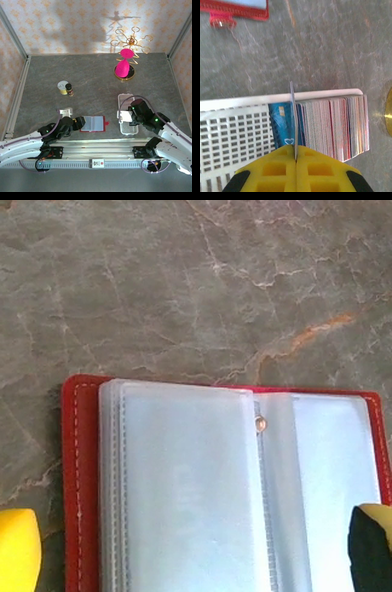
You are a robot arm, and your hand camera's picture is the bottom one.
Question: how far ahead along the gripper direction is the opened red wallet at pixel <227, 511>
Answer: Looks like 5.0 cm.

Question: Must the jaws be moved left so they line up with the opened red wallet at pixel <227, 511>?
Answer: no

